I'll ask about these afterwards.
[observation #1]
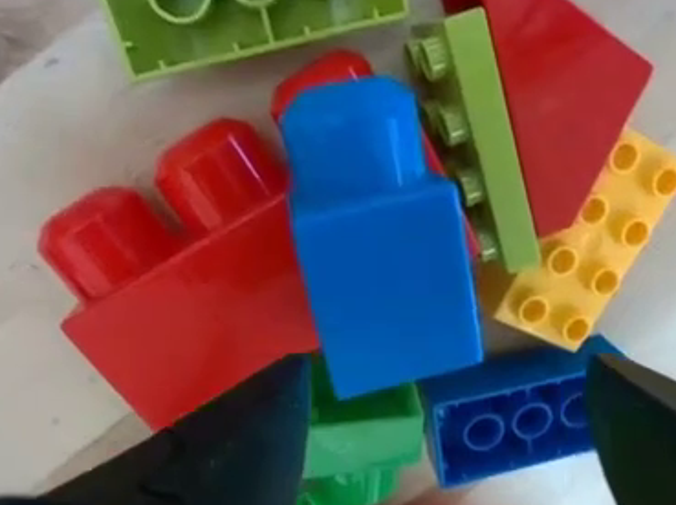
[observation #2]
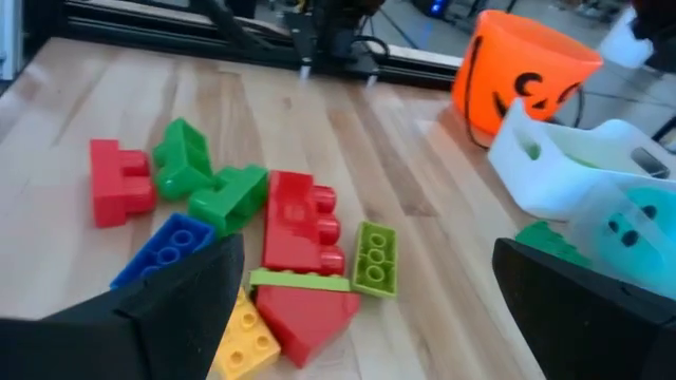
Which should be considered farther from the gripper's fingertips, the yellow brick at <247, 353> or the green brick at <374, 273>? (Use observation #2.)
The green brick.
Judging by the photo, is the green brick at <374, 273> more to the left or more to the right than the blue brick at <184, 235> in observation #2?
Right.
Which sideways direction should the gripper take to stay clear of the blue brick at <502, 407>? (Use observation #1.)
Left.
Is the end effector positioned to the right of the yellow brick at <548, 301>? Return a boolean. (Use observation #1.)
False
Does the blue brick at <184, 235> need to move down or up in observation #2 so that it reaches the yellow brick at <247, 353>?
Down.
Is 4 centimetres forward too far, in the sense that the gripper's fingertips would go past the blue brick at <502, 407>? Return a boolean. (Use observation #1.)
False
